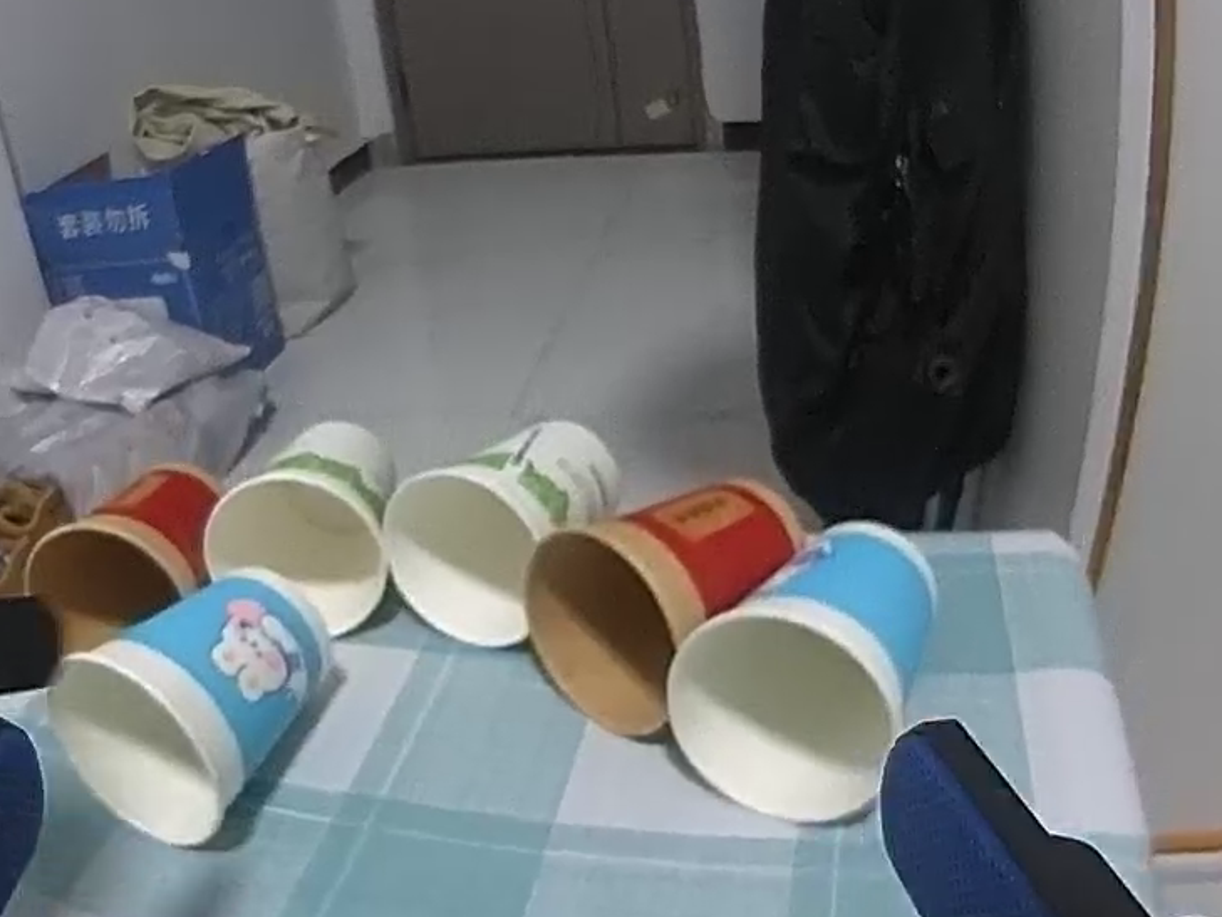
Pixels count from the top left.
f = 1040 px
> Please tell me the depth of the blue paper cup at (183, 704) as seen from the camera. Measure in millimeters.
286 mm
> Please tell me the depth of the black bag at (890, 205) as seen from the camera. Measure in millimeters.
528 mm
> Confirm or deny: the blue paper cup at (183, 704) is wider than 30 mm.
yep
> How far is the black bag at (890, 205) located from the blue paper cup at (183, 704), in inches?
17.7 in
